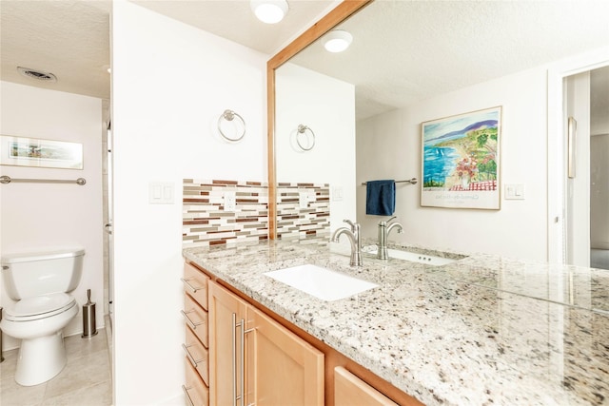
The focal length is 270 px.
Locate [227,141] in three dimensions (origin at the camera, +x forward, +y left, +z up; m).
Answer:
(1.67, 0.47, 0.38)

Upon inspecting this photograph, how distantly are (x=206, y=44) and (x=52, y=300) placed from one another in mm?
2045

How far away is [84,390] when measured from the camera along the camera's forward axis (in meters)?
1.65

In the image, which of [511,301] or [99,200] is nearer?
[511,301]

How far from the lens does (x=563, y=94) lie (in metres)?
0.70

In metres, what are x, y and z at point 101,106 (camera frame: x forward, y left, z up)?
(2.42, 1.81, 0.86)

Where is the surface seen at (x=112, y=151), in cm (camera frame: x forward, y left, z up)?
(134, 94, 25)

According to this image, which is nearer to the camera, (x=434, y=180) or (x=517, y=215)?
(x=517, y=215)

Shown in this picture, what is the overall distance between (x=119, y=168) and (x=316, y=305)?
4.00 feet

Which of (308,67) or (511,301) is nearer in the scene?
(511,301)

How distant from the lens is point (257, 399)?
2.68ft

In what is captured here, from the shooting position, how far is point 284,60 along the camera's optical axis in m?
1.68

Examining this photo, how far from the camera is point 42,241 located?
216 cm

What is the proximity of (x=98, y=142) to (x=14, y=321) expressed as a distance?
1.47m

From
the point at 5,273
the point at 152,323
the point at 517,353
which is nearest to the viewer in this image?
the point at 517,353

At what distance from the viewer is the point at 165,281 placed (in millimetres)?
1461

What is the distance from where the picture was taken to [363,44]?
4.09 ft

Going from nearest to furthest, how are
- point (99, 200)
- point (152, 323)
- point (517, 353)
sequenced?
1. point (517, 353)
2. point (152, 323)
3. point (99, 200)

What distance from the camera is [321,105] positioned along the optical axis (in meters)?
1.54

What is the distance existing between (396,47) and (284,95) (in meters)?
0.82

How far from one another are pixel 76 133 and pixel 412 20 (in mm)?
2672

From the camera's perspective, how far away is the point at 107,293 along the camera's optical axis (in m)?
2.43

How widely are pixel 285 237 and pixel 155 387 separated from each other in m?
1.05
